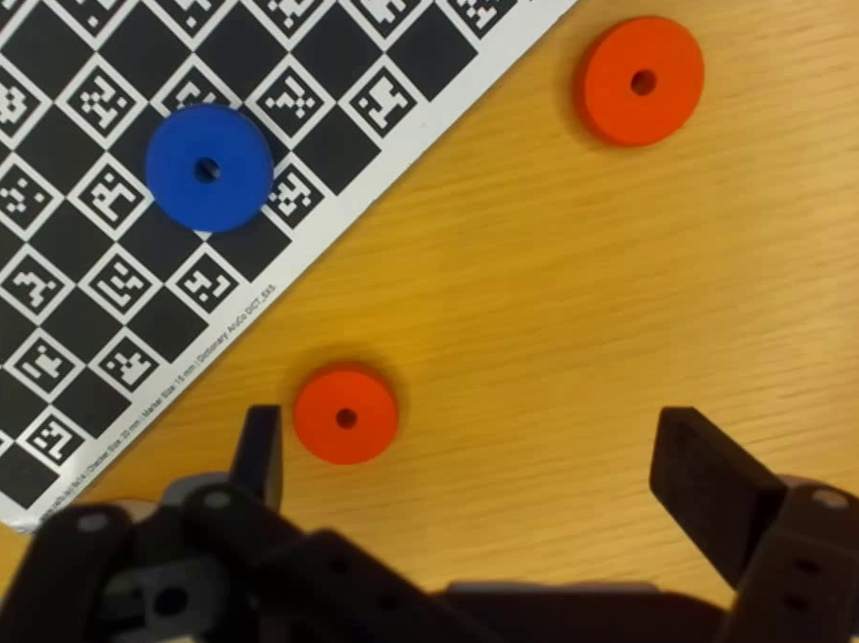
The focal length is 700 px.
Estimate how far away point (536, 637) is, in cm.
8.7
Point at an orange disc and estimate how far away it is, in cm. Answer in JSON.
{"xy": [637, 85], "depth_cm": 21.3}
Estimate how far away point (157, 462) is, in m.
0.26
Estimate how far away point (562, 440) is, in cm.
25.3
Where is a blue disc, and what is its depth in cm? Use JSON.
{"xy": [208, 149], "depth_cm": 20.4}
